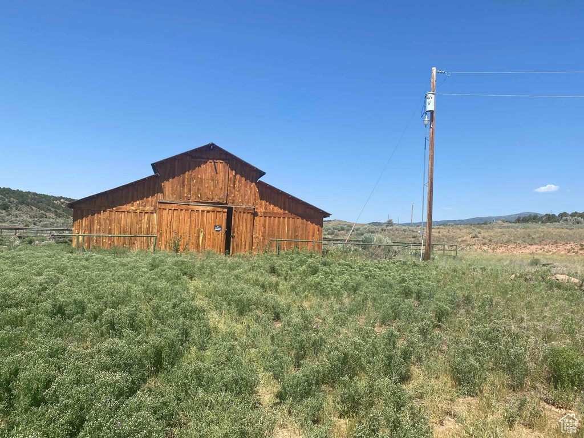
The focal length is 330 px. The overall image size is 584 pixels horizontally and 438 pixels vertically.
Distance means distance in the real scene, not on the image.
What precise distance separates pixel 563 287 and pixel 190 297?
36.3 ft

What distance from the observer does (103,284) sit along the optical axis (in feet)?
26.6

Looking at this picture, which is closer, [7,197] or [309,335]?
[309,335]

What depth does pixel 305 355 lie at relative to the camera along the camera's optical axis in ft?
18.1

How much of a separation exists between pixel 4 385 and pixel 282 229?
599 inches

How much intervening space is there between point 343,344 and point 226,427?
2354 millimetres

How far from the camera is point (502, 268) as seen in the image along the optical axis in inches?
595

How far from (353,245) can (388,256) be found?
6.62 feet

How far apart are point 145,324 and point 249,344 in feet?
6.53

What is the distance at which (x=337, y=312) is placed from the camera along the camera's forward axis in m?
7.51

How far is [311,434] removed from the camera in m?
3.46

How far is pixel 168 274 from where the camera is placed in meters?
10.2

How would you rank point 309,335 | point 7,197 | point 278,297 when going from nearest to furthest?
point 309,335, point 278,297, point 7,197

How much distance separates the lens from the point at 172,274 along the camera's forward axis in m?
10.1

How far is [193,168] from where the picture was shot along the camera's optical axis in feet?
58.0

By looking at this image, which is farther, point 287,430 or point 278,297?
point 278,297

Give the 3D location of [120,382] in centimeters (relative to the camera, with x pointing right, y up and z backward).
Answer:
(-198, -189, -386)

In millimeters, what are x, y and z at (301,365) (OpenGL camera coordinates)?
(154, -2250, -5145)

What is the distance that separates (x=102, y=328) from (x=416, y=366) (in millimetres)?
5230

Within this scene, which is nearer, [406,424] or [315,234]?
[406,424]

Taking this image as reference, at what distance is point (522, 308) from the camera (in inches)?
311

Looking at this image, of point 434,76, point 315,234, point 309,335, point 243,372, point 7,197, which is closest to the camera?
point 243,372

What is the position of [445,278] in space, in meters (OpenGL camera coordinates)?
(5.13, -2.00, -11.20)
